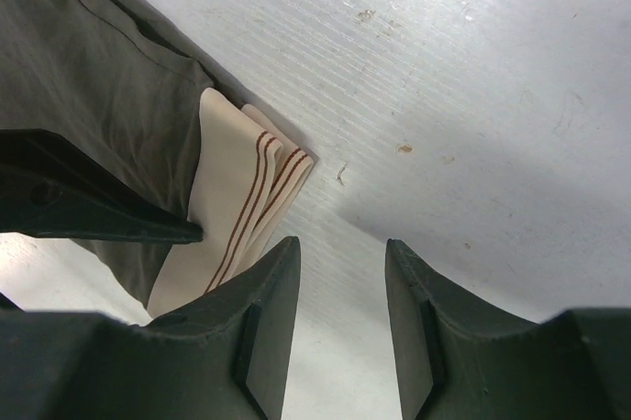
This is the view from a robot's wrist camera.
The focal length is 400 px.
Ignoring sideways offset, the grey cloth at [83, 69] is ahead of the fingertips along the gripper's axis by 0.081 m.
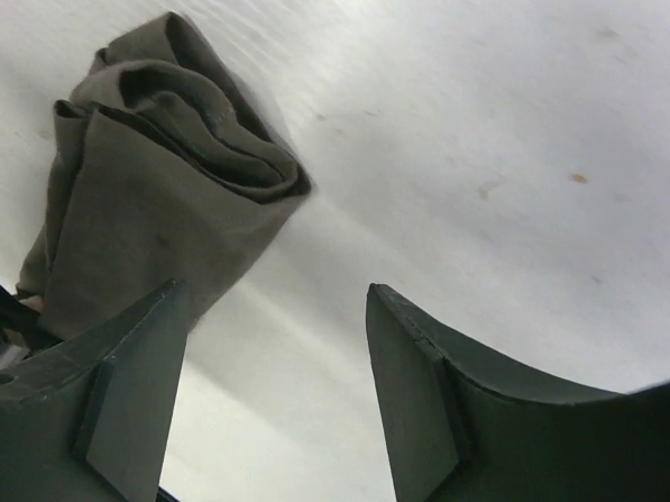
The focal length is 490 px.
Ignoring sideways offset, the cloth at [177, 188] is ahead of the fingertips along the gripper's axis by 0.057 m.
